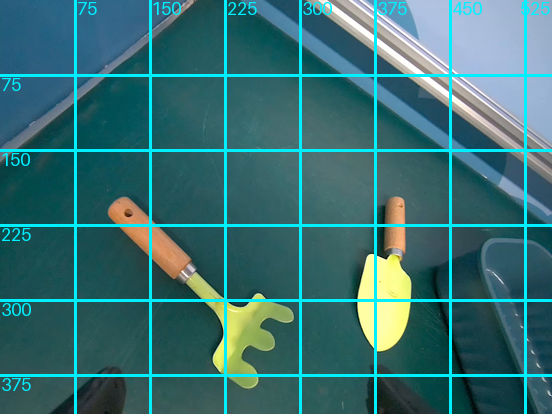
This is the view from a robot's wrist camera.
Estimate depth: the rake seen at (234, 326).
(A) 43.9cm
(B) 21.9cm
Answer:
B
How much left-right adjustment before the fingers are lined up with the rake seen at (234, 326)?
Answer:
left: 1.1cm
